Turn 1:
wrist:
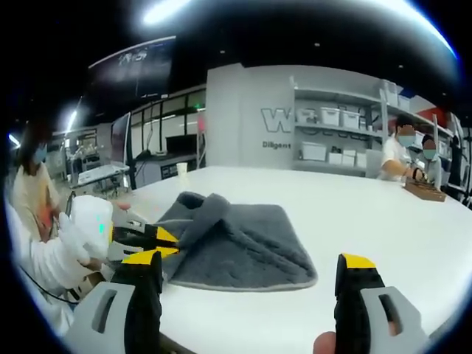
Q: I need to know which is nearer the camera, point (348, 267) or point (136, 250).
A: Point (348, 267) sits closer.
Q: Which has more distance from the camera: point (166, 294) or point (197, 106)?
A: It's point (197, 106).
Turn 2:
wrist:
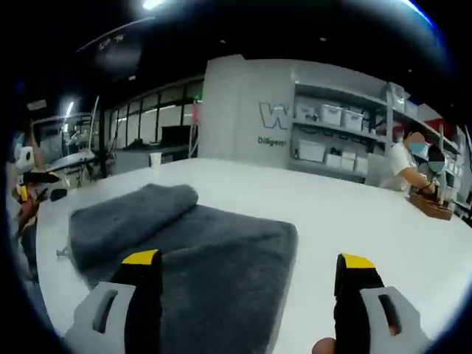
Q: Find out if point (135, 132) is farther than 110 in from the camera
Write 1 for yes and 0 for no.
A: 1
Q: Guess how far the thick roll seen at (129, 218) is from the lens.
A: The thick roll seen at (129, 218) sits about 9.5 in away.
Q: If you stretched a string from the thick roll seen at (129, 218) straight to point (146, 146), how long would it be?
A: That's roughly 105.0 in.
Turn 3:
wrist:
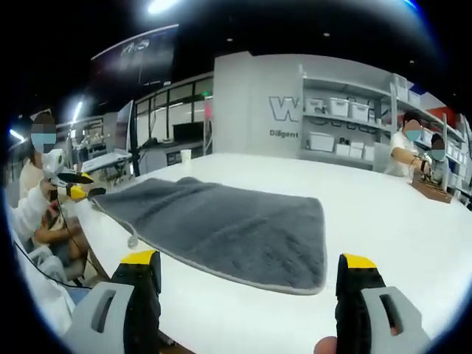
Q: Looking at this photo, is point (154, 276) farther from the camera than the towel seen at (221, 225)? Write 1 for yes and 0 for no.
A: 0
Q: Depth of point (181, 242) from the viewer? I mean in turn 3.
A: That's 10.4 in.
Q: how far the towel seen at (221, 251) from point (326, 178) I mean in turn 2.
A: approx 34.1 in
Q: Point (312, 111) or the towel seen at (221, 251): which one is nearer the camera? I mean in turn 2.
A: That's the towel seen at (221, 251).
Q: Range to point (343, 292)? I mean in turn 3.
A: Point (343, 292) sits about 2.4 in away.
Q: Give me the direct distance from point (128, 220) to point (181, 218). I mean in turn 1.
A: Somewhere around 8.9 in.
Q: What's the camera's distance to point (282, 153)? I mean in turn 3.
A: The depth is 110.5 in.
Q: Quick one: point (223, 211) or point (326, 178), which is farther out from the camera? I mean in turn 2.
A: Point (326, 178), by depth.
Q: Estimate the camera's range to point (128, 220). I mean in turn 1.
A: It's roughly 7.0 in from the lens.
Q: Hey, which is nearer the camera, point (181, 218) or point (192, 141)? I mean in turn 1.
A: Point (181, 218) is nearer.
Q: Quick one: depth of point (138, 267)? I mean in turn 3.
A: Maybe 2.5 in.
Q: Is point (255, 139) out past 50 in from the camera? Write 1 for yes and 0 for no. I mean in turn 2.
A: 1
